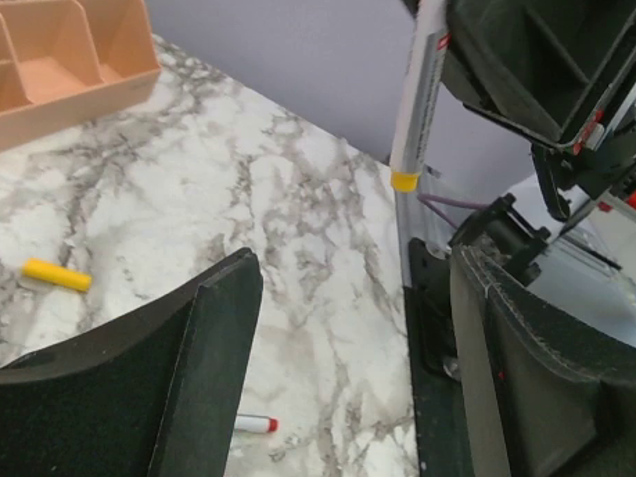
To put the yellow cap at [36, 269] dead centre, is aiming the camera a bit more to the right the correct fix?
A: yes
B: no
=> B: no
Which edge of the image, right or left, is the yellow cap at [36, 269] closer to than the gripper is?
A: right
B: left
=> B: left
